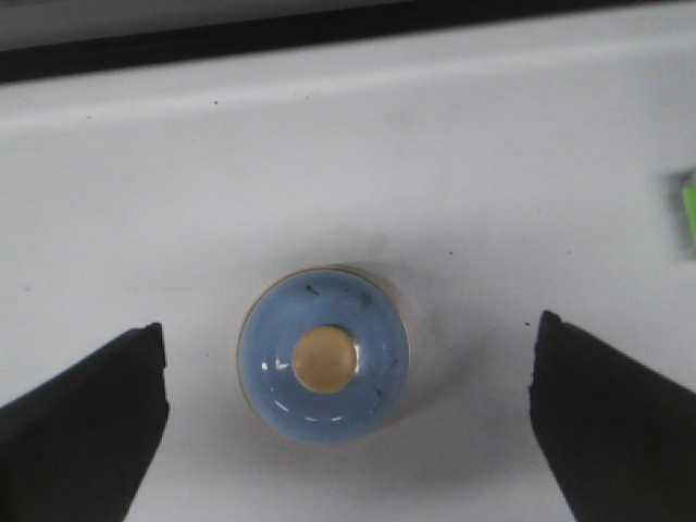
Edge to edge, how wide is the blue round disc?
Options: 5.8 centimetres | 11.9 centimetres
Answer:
5.8 centimetres
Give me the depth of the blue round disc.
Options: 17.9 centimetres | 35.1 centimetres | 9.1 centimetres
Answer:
17.9 centimetres
